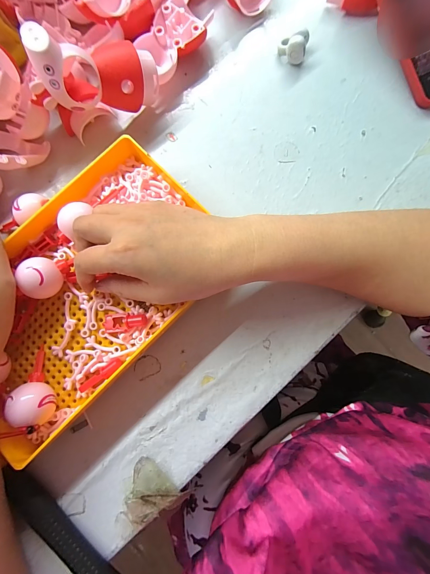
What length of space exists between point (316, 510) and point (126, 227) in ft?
0.80

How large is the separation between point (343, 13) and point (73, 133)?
31.6 centimetres

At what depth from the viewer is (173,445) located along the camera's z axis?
246mm

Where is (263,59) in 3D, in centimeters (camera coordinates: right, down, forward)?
(5.2, -24.3, 29.5)

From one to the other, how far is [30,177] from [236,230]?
0.23 meters

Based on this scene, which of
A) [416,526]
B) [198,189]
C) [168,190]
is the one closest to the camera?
[416,526]

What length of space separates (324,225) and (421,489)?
0.17m

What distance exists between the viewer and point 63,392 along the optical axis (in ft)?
0.79

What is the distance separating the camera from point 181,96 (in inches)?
11.50

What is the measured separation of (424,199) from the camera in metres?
0.27

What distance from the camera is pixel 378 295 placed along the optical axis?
0.721ft

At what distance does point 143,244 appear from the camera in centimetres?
18.2

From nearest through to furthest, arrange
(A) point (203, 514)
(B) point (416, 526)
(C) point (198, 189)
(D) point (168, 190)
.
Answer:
(B) point (416, 526)
(D) point (168, 190)
(C) point (198, 189)
(A) point (203, 514)

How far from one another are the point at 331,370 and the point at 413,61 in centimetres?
36.1

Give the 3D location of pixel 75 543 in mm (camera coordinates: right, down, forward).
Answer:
(-114, 209, 225)

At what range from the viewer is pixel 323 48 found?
295mm

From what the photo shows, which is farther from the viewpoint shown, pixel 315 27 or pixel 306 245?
pixel 315 27

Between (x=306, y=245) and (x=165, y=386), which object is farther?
(x=165, y=386)

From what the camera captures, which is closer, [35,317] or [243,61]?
[35,317]

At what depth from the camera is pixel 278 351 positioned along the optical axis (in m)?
0.26

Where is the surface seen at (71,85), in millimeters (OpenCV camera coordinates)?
(-131, -184, 252)

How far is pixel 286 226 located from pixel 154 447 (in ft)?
0.72

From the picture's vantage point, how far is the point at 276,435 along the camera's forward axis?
30.6 centimetres
